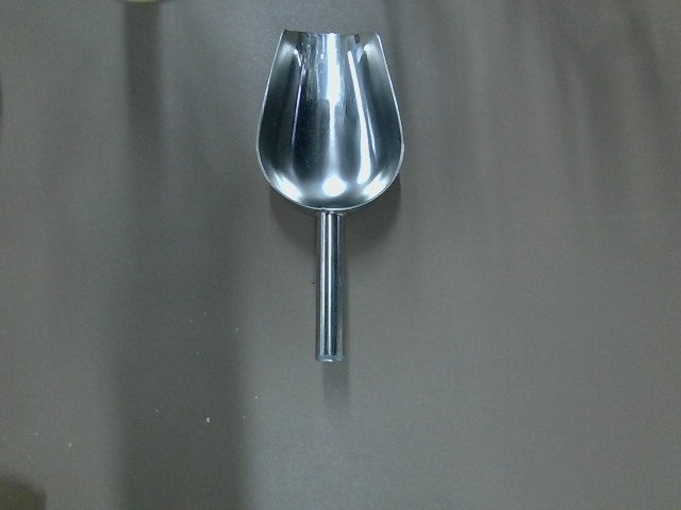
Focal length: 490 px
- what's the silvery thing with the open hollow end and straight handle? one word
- scoop
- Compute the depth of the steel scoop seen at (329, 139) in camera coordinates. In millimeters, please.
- 335 millimetres, roughly.
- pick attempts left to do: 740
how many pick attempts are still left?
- there are 740 pick attempts left.
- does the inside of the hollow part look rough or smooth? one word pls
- smooth
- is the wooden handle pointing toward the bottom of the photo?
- yes, but it's metal, not wood
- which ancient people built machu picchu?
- the incas
